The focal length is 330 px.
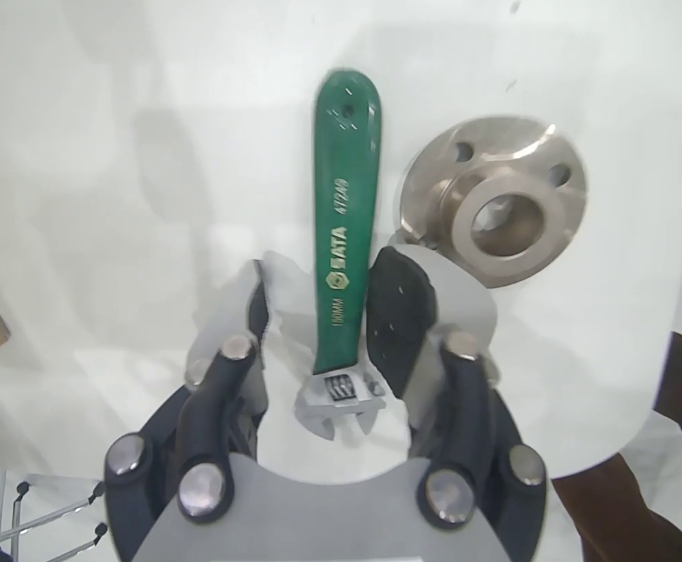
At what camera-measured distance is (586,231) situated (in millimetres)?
110

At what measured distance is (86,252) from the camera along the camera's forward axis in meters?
0.144

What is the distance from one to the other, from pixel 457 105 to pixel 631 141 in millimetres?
56

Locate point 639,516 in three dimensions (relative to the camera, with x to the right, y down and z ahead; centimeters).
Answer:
(44.6, 35.4, 45.8)

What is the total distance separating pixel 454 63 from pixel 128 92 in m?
0.112

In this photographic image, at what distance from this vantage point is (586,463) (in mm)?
159

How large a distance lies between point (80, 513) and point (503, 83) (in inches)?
96.57

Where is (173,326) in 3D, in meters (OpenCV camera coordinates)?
(-0.082, 0.022, 0.157)

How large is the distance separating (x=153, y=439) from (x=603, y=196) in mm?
148

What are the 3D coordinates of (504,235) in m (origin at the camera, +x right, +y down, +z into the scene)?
(0.053, -0.015, 0.107)

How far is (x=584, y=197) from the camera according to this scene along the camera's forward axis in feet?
0.320

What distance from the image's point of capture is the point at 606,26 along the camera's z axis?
84 millimetres

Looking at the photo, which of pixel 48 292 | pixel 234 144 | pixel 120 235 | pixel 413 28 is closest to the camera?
pixel 413 28

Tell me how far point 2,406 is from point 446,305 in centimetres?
31.2

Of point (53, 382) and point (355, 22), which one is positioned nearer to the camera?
point (355, 22)

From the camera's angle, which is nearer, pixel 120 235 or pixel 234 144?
pixel 234 144

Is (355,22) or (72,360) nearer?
(355,22)

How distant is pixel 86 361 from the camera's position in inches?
7.00

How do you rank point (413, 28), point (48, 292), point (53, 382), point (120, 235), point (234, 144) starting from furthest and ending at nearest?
point (53, 382)
point (48, 292)
point (120, 235)
point (234, 144)
point (413, 28)

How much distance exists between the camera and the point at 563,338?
130 mm

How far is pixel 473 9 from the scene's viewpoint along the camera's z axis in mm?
87

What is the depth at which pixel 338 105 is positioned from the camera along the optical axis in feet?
0.308

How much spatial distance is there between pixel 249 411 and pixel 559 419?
5.66 inches
